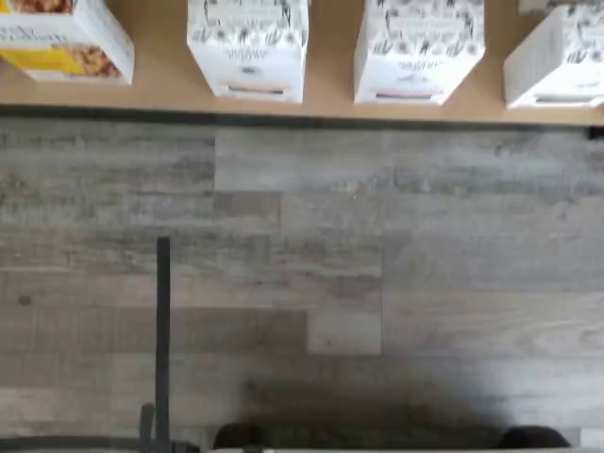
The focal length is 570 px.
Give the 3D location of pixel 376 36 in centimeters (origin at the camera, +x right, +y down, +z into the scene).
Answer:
(6.8, -20.7, 59.2)

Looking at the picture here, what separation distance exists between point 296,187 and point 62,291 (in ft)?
1.207

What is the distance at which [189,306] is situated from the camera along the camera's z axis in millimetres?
821

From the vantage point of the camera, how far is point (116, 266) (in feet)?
2.702

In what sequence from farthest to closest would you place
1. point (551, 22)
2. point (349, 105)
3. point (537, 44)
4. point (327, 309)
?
point (327, 309)
point (349, 105)
point (537, 44)
point (551, 22)

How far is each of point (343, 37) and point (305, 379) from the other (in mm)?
479

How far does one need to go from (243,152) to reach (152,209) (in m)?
0.155

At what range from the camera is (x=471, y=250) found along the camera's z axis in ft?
2.711

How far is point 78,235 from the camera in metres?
0.826

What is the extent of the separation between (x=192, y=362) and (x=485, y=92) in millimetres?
553

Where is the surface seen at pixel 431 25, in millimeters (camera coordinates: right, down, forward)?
(126, -219, 592)

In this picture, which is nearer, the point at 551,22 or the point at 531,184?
the point at 551,22

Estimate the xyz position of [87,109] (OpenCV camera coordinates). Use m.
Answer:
(-0.319, -0.182, 0.821)

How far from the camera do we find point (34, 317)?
820 mm

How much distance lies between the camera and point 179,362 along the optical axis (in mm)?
816

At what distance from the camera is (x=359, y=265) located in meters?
0.824

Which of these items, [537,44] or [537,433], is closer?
[537,44]

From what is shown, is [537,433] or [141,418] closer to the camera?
[537,433]

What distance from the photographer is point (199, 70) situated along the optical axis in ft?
2.528

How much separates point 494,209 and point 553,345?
21.2cm

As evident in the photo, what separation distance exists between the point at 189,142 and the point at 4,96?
246 millimetres

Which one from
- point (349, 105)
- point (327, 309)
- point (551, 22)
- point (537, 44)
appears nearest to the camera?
point (551, 22)

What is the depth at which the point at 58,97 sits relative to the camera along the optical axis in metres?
0.765
